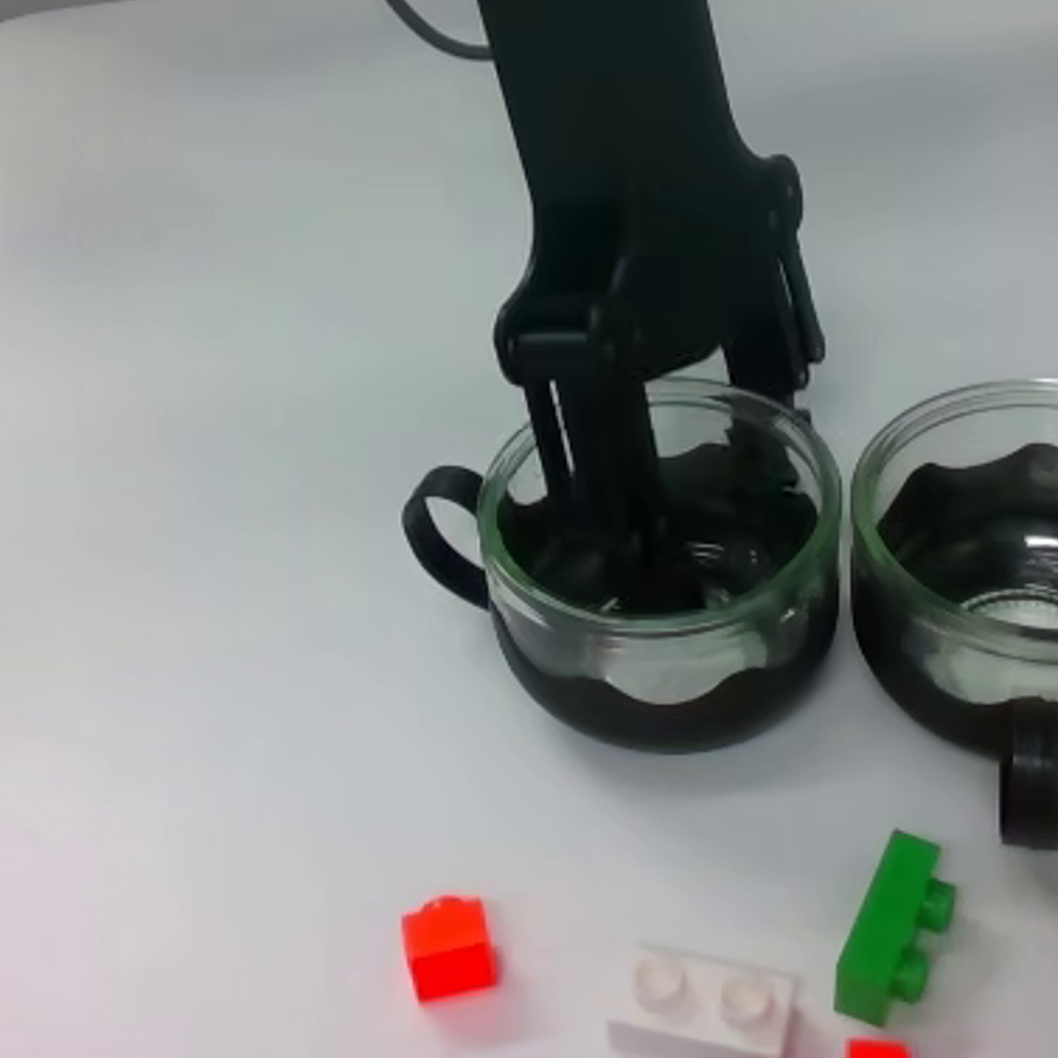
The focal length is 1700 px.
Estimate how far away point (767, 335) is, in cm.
37.8
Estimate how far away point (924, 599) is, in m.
0.322
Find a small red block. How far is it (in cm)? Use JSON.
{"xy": [450, 958], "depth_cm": 31.2}
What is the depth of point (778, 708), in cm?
35.0
